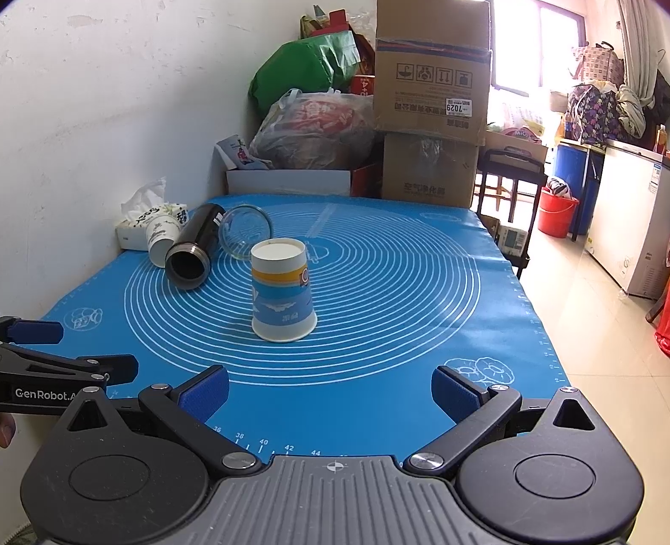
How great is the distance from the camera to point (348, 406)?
23.2cm

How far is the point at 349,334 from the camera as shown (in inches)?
12.33

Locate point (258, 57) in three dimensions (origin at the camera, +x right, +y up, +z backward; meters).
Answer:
(-0.266, 0.755, -0.902)

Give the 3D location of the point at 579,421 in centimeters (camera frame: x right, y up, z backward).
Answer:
(7.1, -4.1, -6.4)

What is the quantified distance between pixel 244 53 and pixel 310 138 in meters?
0.418

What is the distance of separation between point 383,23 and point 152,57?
1.651 ft

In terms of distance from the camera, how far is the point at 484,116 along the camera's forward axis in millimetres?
582

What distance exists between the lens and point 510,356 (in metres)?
0.276

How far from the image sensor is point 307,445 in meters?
0.200

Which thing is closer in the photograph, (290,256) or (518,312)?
(290,256)

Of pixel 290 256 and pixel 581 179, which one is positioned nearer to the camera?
pixel 290 256

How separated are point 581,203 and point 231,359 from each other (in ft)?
8.367

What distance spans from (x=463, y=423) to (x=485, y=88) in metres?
0.713

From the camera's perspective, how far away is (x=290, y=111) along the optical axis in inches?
32.16

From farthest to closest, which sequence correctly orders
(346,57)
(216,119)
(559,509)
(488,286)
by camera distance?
1. (346,57)
2. (216,119)
3. (488,286)
4. (559,509)

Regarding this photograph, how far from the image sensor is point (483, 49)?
50.5 cm

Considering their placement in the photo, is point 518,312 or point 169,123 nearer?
point 518,312

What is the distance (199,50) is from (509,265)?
2.792 feet

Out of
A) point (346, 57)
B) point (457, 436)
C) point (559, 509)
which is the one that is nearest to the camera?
point (559, 509)

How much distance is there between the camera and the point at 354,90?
3.448ft

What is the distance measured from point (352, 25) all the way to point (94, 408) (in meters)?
1.517

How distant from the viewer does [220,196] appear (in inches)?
32.55

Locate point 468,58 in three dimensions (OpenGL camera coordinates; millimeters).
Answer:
(282, 467, -526)
